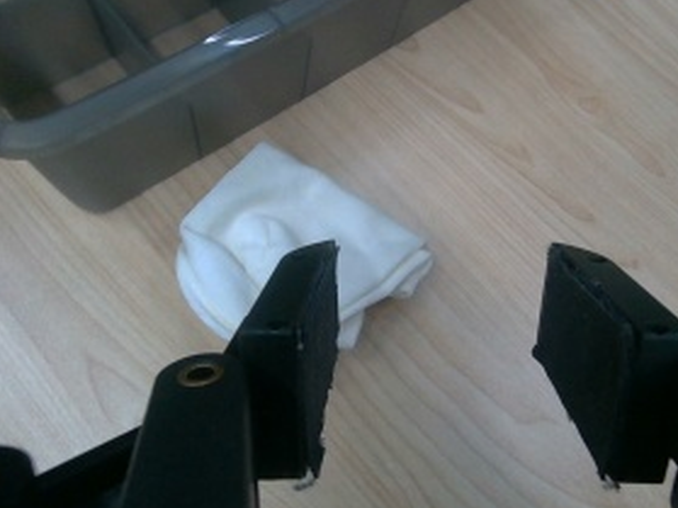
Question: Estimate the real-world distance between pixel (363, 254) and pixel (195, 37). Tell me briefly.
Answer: My estimate is 5.8 in.

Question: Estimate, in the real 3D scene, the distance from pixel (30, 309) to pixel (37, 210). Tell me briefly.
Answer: My estimate is 1.7 in.

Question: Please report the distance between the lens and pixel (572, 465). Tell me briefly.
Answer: It's roughly 9.0 in from the lens.

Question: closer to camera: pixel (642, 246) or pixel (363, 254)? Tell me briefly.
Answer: Pixel (363, 254) is closest.

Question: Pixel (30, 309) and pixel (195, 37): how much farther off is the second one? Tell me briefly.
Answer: The gap is 2.0 in.

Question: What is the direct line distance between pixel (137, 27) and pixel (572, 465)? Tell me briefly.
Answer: roughly 11.3 in

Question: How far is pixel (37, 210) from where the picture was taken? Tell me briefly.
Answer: 9.4 in from the camera.

